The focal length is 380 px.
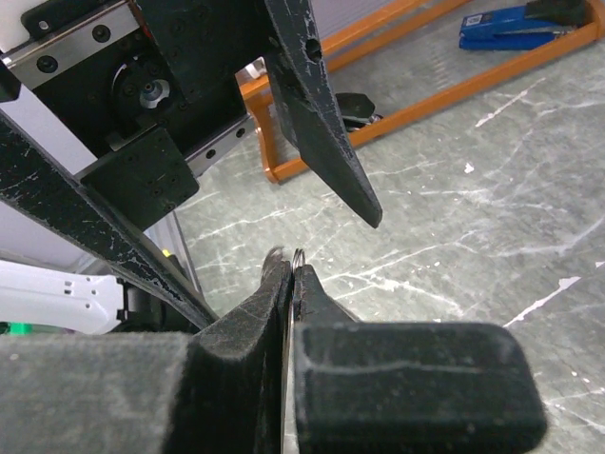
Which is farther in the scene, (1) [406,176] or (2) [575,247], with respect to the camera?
(1) [406,176]

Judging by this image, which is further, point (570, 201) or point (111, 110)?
point (570, 201)

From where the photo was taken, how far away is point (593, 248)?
394 mm

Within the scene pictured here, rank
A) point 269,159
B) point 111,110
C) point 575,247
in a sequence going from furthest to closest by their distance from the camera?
point 269,159 → point 575,247 → point 111,110

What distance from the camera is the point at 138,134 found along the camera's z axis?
151 millimetres

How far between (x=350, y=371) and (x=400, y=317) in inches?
17.92

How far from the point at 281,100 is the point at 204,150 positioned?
0.145 ft

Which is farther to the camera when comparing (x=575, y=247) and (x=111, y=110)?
(x=575, y=247)

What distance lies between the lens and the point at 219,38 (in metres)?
0.143

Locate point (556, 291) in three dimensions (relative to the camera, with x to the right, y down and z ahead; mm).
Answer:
(275, 70, 395)

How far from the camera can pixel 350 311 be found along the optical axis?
18.79 inches

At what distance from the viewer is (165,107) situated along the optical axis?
152 mm

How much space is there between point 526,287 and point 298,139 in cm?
35.2

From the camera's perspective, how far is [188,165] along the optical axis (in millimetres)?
175

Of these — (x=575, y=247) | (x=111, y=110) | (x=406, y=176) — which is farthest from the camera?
(x=406, y=176)

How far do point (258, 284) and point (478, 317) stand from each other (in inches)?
12.17

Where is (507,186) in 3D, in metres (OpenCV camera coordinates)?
(0.256, -0.051, 0.458)

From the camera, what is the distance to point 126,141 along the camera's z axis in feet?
0.494

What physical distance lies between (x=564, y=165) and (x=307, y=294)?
1.522 ft

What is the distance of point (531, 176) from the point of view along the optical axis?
45.0 cm

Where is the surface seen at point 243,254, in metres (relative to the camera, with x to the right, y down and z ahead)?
(-0.096, 0.045, 0.609)

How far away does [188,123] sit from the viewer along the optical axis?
6.51 inches

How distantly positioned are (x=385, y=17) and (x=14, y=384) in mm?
496
